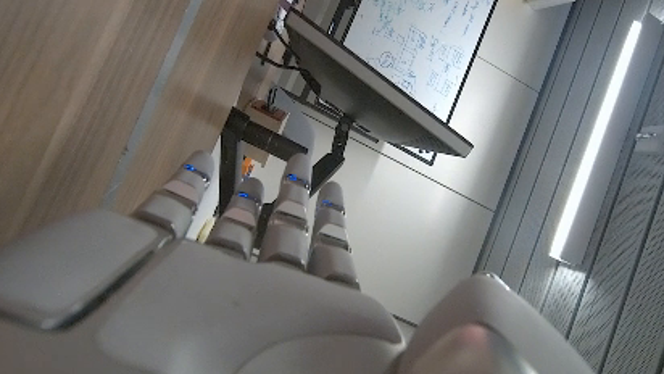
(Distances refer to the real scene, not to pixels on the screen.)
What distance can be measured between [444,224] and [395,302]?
1.882 ft

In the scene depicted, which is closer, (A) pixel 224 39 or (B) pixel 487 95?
(A) pixel 224 39

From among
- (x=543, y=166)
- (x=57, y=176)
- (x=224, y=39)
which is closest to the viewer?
(x=57, y=176)

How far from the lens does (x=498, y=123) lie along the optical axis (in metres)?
2.390

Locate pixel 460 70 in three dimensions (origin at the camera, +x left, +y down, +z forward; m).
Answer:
(-0.785, -0.659, 2.110)

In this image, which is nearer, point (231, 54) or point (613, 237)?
point (231, 54)

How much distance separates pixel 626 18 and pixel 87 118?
2618 mm

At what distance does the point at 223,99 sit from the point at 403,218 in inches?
78.88

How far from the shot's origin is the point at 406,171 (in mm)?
2335

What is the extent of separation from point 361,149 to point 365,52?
0.555 metres

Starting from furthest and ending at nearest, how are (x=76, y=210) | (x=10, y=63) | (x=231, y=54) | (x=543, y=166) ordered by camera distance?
(x=543, y=166)
(x=231, y=54)
(x=76, y=210)
(x=10, y=63)

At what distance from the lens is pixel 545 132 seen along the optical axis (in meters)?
2.196

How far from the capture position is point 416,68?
6.825 ft

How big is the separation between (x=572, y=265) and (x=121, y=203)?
194.4 centimetres

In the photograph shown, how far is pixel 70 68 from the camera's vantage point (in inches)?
6.91

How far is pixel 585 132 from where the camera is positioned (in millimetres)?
1889

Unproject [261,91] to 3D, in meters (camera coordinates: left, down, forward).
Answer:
(0.219, -0.283, 1.144)

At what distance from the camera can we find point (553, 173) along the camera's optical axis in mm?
2005

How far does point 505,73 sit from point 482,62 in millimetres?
180

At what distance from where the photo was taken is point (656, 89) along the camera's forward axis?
1560mm

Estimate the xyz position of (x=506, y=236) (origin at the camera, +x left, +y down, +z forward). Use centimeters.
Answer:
(-111.0, 28.6, 219.7)

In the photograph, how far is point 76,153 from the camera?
21.0cm

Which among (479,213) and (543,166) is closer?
(543,166)
